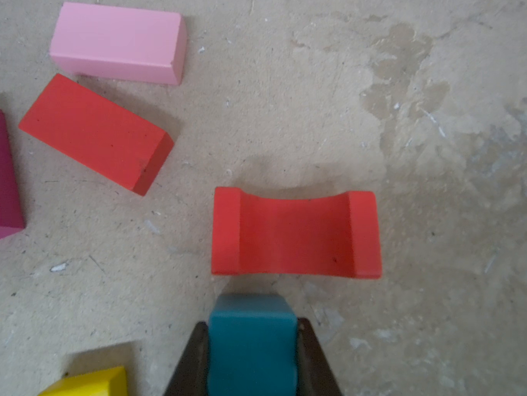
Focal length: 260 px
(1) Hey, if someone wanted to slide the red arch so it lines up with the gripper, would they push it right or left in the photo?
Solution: Left
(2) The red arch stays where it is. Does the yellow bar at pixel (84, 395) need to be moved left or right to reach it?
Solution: Right
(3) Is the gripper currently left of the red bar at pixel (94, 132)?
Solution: No
